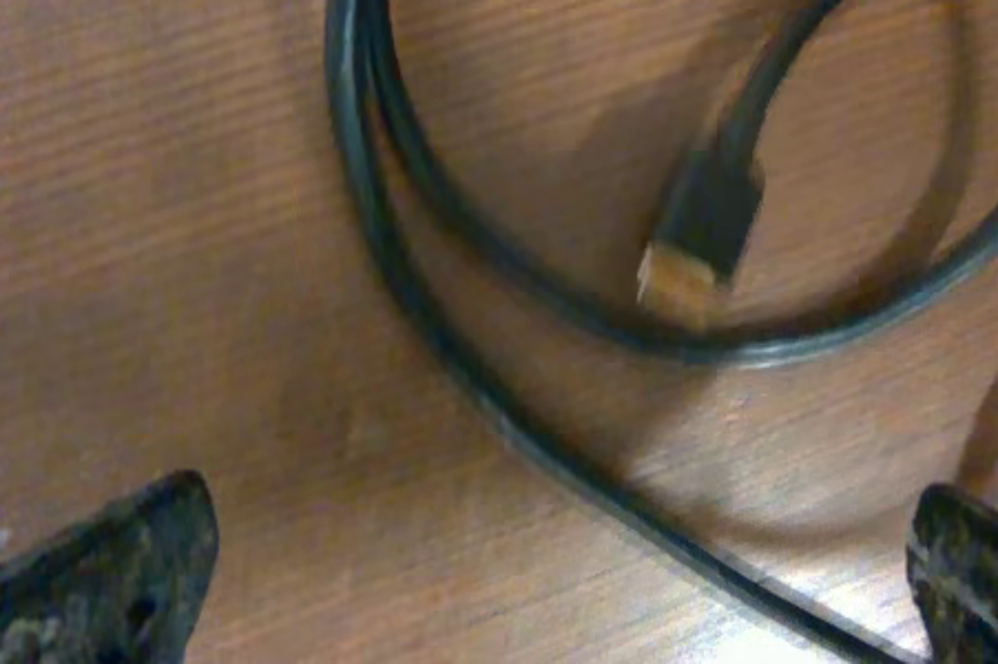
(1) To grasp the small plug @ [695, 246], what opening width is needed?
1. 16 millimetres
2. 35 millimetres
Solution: 1
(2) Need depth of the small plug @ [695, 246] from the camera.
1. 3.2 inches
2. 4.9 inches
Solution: 2
